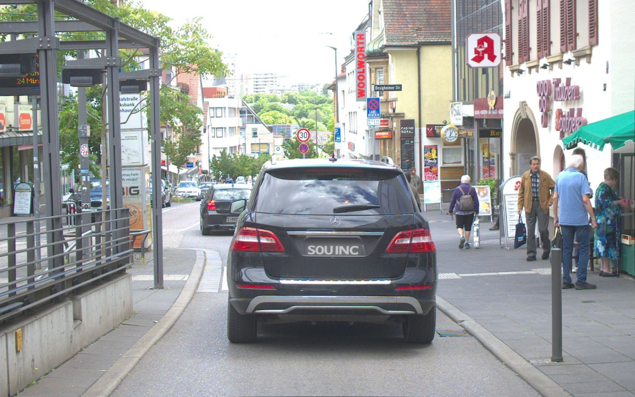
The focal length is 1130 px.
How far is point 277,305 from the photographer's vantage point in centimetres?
947

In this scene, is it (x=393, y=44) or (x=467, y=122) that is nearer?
(x=467, y=122)

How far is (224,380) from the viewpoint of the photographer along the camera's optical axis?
8.60 metres

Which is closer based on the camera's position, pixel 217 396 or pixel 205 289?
pixel 217 396

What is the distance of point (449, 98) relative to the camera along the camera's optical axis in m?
53.0

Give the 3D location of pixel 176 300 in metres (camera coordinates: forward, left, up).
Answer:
(14.15, 1.74, -1.32)

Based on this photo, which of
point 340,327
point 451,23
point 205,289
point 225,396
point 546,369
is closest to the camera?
point 225,396

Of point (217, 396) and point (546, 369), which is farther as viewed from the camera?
point (546, 369)

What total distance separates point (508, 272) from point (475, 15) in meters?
31.4

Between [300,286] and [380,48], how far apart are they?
47.6 metres

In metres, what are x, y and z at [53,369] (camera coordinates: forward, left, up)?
(8.54, 1.98, -1.31)

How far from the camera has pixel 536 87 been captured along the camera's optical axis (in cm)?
2398

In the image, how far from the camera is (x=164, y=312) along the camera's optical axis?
13.0 m

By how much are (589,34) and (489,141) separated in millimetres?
28903

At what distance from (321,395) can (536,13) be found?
16.8 m

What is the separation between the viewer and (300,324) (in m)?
9.84

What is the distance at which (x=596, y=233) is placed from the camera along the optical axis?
48.7ft

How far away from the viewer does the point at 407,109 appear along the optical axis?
174 feet

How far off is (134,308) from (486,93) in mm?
34431

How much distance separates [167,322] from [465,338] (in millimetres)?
3225

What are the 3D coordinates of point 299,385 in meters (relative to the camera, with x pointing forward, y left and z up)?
(8.52, 0.12, -1.43)

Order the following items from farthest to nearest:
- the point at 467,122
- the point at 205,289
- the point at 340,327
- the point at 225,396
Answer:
the point at 467,122
the point at 205,289
the point at 340,327
the point at 225,396

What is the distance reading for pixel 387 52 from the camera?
56.2m
